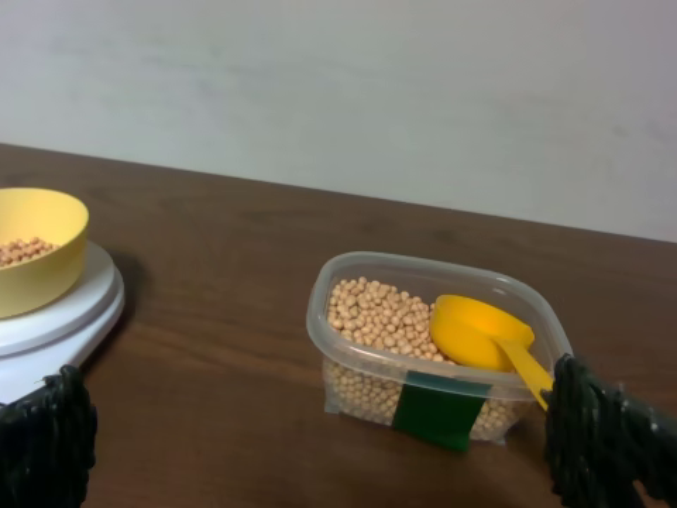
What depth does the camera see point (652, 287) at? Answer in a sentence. I'd estimate 19.9 in.
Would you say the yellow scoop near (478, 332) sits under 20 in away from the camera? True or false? True.
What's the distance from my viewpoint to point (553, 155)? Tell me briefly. 23.1 in, roughly.
